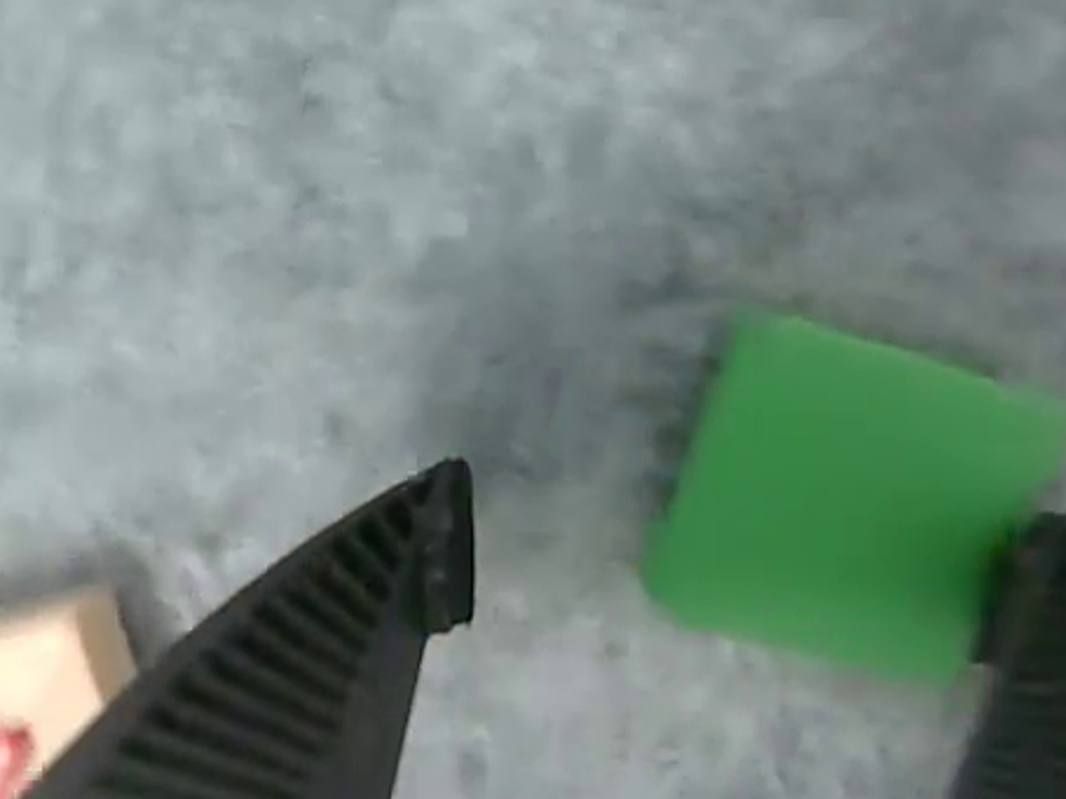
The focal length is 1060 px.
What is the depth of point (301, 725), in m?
0.09
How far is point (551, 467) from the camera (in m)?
0.12
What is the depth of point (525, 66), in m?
0.12
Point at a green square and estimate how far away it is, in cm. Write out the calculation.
Pixel: (861, 472)
Endpoints: (689, 453), (992, 552)
Span in the image = √((992 − 689)² + (552 − 453)²) = 319 px
Physical span ≈ 3.4 cm
Depth = focal length × physical span / span in the image = 1060 × 3.4 / 319 = 11.3 cm
